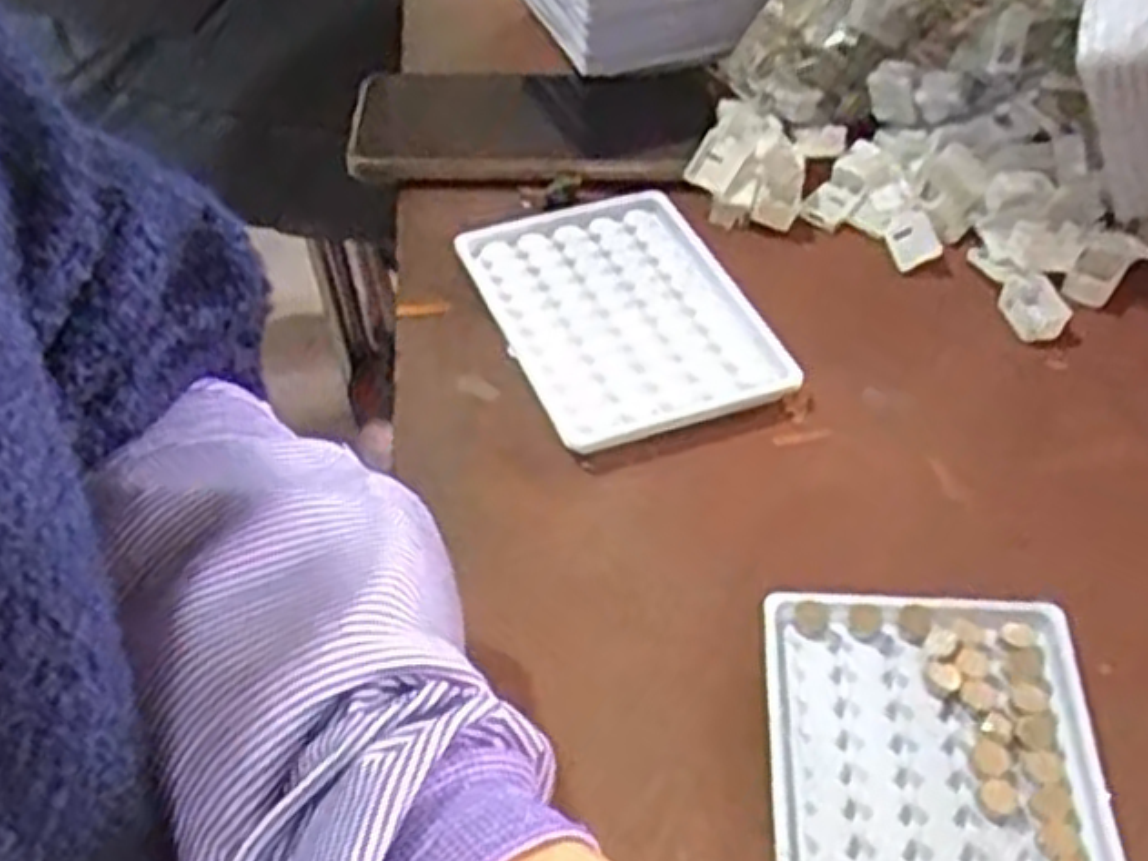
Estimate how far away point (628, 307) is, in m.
0.476
